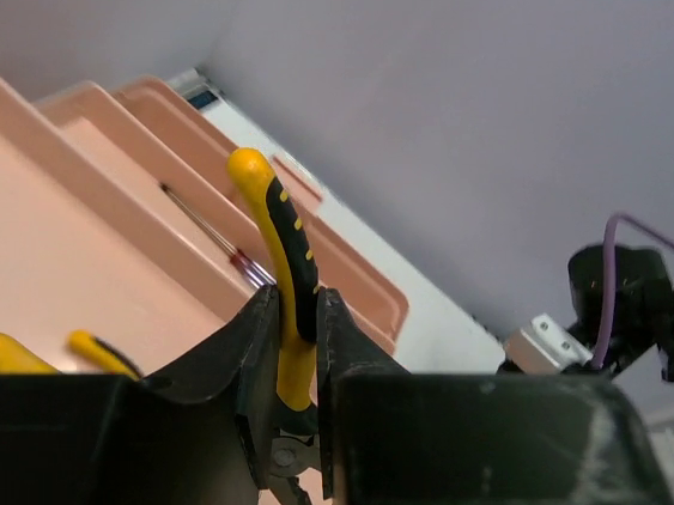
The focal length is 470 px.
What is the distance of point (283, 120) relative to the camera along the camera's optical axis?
82.5 centimetres

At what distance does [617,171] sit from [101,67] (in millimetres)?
704

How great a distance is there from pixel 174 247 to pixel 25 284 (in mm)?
90

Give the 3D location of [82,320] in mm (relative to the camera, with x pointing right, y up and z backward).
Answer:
(-153, -41, -275)

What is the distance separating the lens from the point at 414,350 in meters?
0.72

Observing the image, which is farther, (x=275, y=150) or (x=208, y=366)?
(x=275, y=150)

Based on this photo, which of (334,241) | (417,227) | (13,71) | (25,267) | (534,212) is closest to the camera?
(25,267)

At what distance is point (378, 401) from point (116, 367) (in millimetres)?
271

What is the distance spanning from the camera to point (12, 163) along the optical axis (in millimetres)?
301

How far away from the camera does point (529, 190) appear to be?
74.1 cm

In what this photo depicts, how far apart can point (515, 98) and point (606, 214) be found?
0.746ft

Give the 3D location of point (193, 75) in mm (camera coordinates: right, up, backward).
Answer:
(-244, 300, -781)

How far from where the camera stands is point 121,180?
16.59 inches

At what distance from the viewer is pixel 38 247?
0.929ft

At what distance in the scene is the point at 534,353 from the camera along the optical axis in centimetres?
35.8

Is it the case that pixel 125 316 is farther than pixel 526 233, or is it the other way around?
pixel 526 233

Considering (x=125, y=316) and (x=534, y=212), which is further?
(x=534, y=212)

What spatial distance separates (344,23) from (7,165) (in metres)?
0.54

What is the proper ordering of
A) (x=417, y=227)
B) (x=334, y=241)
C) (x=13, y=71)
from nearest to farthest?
(x=13, y=71), (x=334, y=241), (x=417, y=227)

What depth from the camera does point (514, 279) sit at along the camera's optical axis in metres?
0.84

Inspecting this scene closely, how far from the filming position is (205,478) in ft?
0.17

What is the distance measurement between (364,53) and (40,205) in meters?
0.55

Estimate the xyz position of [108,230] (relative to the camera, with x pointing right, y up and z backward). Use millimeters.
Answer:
(-158, 15, -316)
